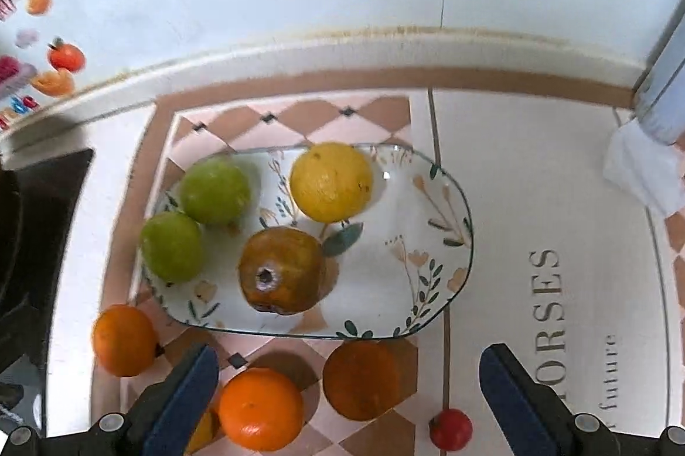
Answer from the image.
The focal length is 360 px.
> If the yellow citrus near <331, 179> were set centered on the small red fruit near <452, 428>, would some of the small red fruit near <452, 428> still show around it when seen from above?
No.
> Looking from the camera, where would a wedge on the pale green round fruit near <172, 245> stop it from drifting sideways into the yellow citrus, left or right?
Right.
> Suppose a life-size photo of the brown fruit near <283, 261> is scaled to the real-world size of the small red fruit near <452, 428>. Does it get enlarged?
No.
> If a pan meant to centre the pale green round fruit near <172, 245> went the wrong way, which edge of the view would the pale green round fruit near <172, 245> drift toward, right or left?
Left.
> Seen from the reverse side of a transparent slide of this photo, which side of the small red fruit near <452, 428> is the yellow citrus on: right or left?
Right.
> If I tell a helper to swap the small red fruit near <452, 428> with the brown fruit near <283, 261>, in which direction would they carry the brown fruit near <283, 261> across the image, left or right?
Right.
